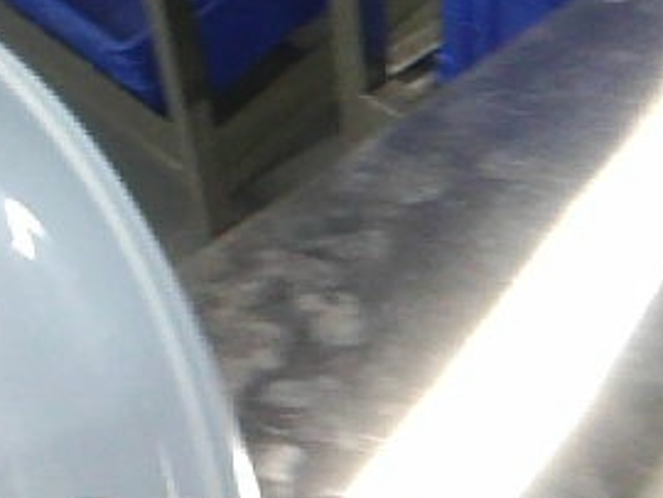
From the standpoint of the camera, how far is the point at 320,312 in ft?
1.33

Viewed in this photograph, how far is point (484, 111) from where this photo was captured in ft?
1.61

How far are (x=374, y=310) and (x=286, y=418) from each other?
0.183ft

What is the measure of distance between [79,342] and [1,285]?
0.053ft

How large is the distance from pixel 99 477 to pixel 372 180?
1.023ft

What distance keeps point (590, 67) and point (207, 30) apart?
923mm

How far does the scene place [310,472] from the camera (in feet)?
1.14

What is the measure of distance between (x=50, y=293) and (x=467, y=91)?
0.36 metres

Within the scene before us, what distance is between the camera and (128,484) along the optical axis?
15.2 cm

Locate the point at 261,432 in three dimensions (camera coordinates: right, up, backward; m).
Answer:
(-0.021, -0.055, -0.361)

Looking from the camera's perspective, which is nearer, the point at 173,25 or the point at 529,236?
the point at 529,236

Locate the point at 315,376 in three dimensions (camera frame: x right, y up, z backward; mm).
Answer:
(-5, -40, -381)

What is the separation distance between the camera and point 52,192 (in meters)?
0.15

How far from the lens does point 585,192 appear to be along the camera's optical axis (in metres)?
0.45

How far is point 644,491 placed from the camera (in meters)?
0.35

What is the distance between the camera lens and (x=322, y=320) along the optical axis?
402 millimetres

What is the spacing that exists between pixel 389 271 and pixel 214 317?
62 mm

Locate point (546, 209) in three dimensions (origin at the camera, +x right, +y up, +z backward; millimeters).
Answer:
(75, 14, -437)

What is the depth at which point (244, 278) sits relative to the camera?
42.0 centimetres
